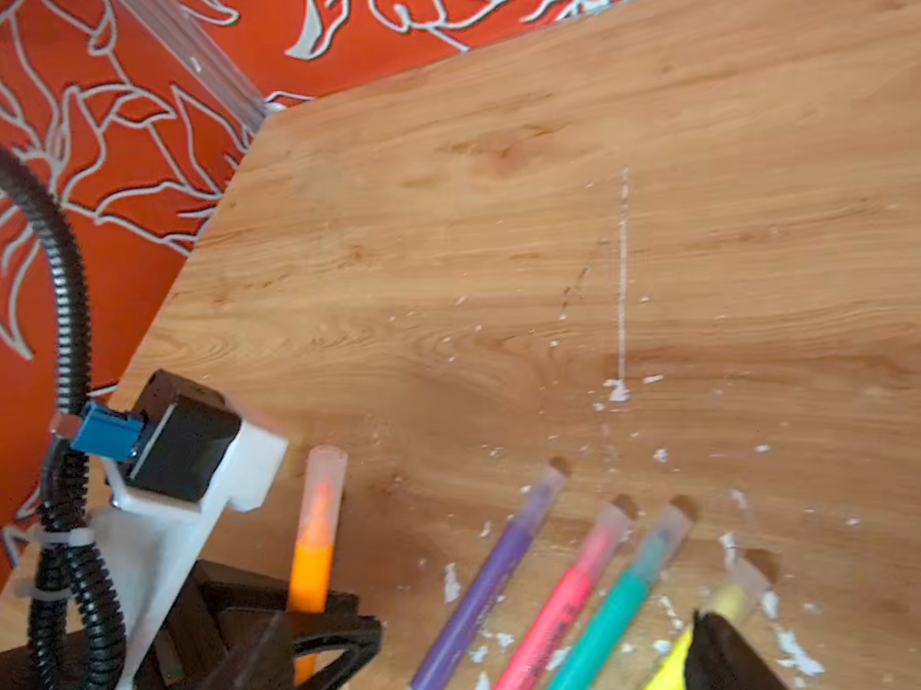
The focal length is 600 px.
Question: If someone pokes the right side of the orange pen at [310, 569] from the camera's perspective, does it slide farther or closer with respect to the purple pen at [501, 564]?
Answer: farther

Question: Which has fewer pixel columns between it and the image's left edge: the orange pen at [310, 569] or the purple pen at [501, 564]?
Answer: the orange pen

